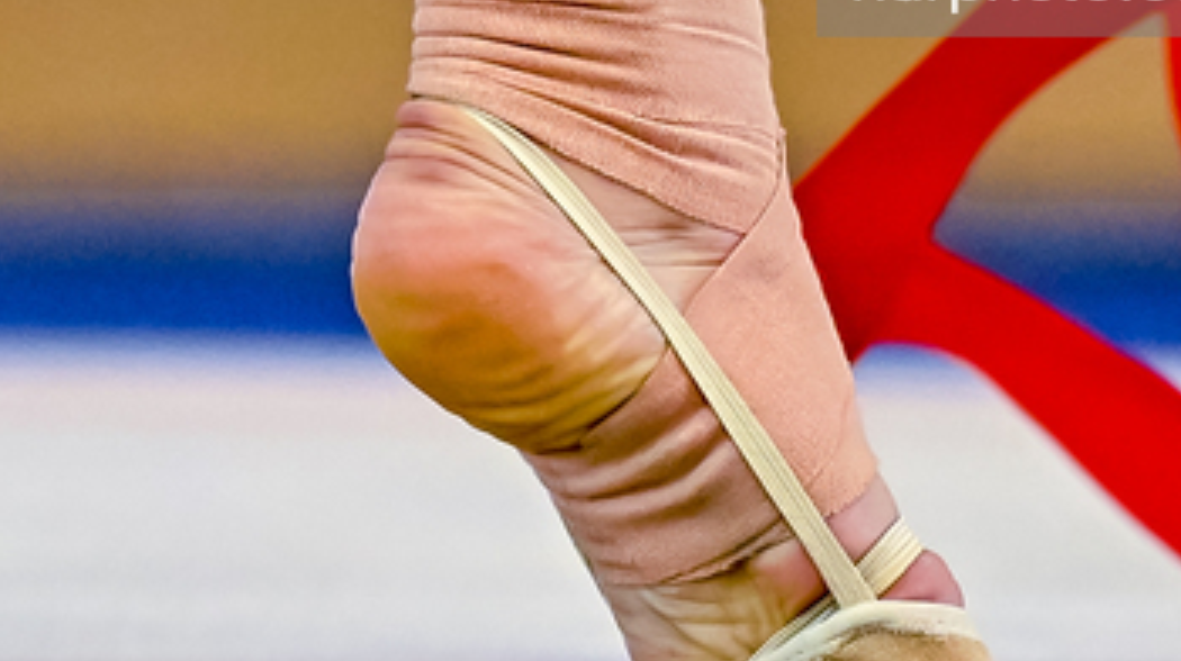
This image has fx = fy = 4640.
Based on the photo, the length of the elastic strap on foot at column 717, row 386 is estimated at 14 centimetres.
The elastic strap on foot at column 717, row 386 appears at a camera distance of 104 centimetres.
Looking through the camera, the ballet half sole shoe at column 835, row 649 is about 104 centimetres away.
